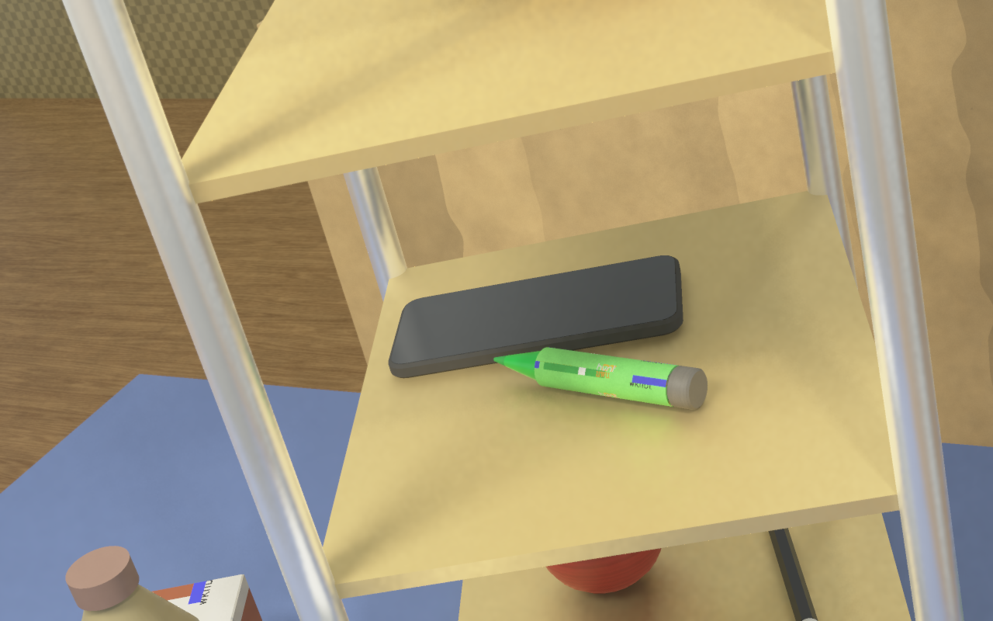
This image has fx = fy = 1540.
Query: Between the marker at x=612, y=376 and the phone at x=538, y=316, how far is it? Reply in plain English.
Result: roughly 8.9 centimeters
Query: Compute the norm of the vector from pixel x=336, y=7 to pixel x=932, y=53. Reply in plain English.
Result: Looks like 55.9 centimeters.
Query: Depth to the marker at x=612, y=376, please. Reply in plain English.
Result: I'd estimate 68.4 centimeters.
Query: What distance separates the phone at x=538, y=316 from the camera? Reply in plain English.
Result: 76.3 centimeters from the camera.
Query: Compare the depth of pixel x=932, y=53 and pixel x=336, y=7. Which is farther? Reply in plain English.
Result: Pixel x=932, y=53 lies farther out.
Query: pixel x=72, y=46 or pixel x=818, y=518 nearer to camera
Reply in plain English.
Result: pixel x=818, y=518
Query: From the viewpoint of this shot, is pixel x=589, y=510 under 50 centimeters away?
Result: No.
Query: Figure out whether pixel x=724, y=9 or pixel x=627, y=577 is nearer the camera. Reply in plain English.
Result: I'd say pixel x=724, y=9.
